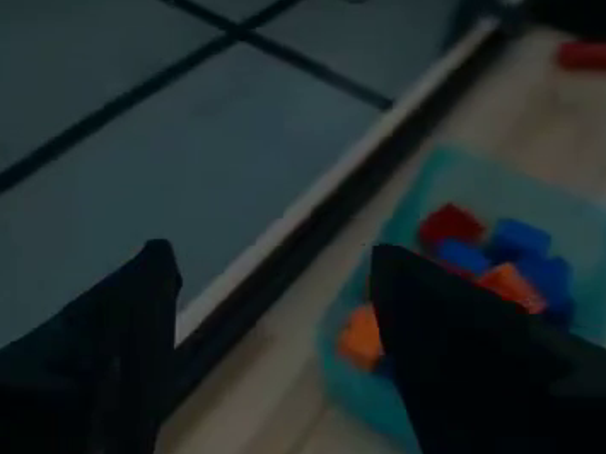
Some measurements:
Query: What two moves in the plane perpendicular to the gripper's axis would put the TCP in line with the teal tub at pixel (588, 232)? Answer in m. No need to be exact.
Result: right 0.21 m, then down 0.10 m
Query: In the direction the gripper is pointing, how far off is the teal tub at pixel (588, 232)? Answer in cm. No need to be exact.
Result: 22 cm
